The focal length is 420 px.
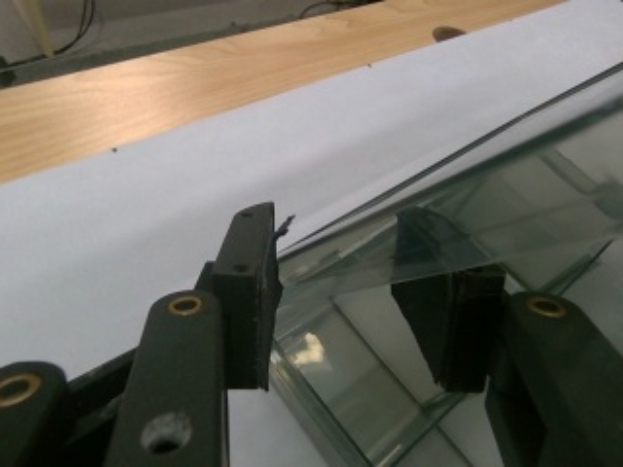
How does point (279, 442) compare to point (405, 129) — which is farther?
point (405, 129)

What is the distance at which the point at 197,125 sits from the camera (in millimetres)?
254

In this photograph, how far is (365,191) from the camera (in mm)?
250

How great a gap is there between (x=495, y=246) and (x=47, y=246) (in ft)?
0.628

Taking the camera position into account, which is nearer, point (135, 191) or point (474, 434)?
point (474, 434)

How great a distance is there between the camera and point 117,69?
11.81 inches

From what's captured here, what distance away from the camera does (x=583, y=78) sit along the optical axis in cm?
38.2

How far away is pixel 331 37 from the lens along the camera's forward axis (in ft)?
1.249

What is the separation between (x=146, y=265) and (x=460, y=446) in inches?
6.16

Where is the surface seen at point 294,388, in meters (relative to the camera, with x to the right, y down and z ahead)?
(-0.007, 0.065, 0.176)

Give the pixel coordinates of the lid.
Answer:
(563,166)

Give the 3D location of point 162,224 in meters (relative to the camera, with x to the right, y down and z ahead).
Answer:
(-0.075, -0.004, 0.209)

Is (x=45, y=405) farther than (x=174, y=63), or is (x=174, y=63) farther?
(x=174, y=63)

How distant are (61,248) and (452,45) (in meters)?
0.344

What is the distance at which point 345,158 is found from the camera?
0.865ft

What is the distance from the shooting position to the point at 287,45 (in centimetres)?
36.0

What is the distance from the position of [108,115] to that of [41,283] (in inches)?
5.42

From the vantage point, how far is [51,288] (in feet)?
0.584
